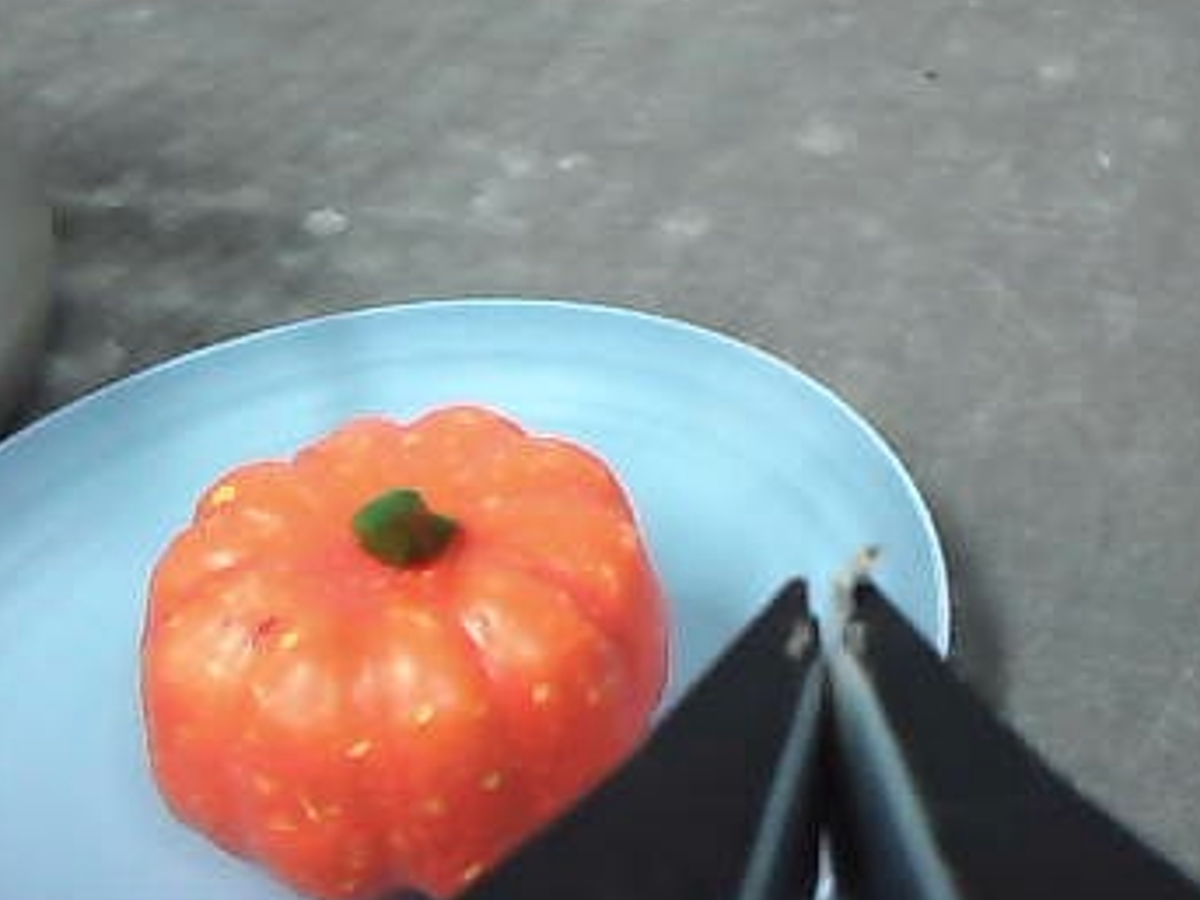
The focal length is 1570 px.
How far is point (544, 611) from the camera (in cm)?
23.1
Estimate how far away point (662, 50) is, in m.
0.533
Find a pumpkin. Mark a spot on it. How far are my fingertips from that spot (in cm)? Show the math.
Where the fingertips would meet: at (828, 619), depth ≈ 13.4 cm
Pumpkin: at (407, 618), depth ≈ 22.7 cm
Forward = object depth − fingertip depth = 22.7 − 13.4 = 9.3 cm
Right of the fingertips ≈ -6.1 cm
Down from the fingertips ≈ 1.8 cm
Straight-line distance = √(forward² + right² + down²) = √(9.3² + (-6.1)² + 1.8²) = 11.3 cm
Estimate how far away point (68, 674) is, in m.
0.294
